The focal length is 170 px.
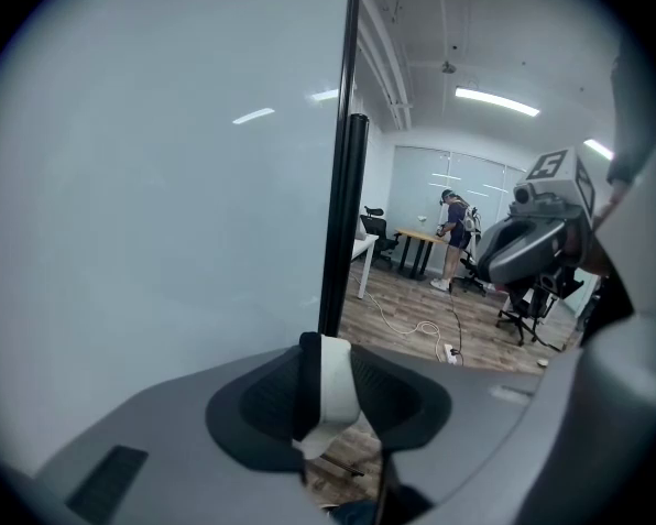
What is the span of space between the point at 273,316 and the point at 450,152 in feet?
12.815

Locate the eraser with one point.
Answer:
[337, 393]

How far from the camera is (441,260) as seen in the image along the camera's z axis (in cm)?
286.0

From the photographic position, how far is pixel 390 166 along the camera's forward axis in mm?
2988

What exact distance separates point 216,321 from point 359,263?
112.98 inches

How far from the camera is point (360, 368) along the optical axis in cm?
8.5

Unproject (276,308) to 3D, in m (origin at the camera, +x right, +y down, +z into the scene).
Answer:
(-0.035, 0.032, 0.109)

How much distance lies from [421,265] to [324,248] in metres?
3.409

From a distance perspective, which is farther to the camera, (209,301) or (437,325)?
(437,325)

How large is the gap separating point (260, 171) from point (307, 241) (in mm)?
62

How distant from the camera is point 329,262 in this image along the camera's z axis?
168 millimetres

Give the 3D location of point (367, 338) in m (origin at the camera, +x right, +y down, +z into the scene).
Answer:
(0.356, 0.684, 1.401)

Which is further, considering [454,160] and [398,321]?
[454,160]

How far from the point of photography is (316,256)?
140 mm

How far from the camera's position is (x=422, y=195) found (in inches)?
113.62

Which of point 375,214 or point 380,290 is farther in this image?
point 375,214

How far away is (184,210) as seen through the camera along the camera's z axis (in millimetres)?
46

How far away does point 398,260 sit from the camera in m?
3.238
